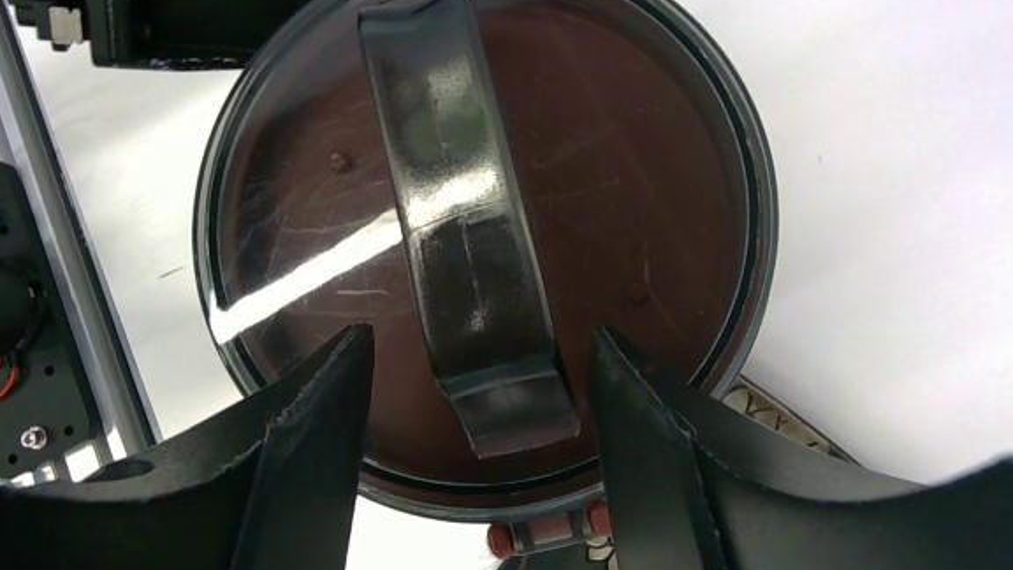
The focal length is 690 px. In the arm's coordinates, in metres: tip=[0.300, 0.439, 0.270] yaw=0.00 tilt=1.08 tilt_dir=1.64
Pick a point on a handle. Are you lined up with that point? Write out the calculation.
Handle: pixel (468, 245)
Going straight down, the gripper lands at: (477, 338)
Error right in the picture ≈ 0.002 m
Error up in the picture ≈ 0.013 m
Picture right, in the arm's axes = (cos(yaw), sin(yaw)) = (cos(0.00), sin(0.00)) = (1.000, 0.000)
Picture up, in the arm's axes = (-sin(yaw), cos(yaw)) = (0.000, 1.000)
Move = error right × picture right + error up × picture up = 0.002 × (1.000, 0.000) + 0.013 × (0.000, 1.000) = (0.002, 0.013) m
Goal = tip + move = (0.300, 0.439) + (0.002, 0.013) = (0.302, 0.452) m
Length of the move = √(0.002² + 0.013²) = 0.013 m
Lined up (within 0.02 m)? 0.013 < 0.02, so yes
